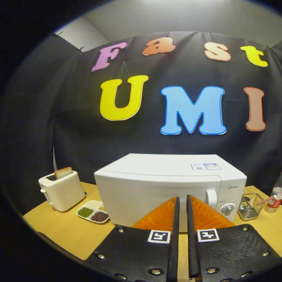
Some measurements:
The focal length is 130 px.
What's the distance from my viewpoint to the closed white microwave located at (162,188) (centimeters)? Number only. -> 26.2
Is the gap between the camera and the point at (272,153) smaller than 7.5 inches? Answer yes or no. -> no
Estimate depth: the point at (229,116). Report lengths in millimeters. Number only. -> 522
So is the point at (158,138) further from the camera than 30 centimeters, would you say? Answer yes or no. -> yes
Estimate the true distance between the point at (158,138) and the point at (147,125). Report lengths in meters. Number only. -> 0.094
